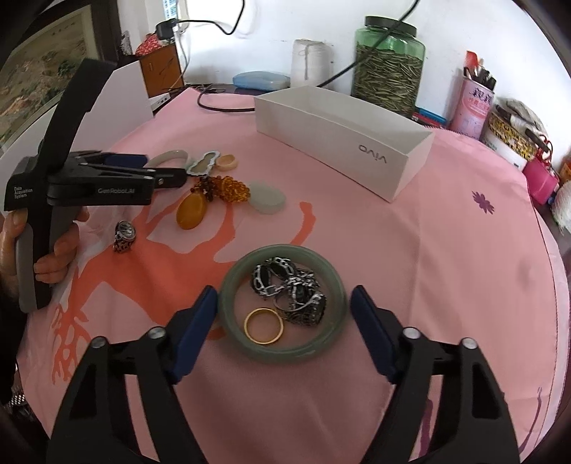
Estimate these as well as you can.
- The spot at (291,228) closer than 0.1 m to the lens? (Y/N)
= N
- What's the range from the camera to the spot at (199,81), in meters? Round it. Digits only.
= 0.51
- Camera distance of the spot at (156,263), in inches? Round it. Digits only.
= 6
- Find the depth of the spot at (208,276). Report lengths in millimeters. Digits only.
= 134
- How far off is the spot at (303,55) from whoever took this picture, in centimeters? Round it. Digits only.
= 29
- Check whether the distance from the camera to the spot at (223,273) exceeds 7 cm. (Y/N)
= Y
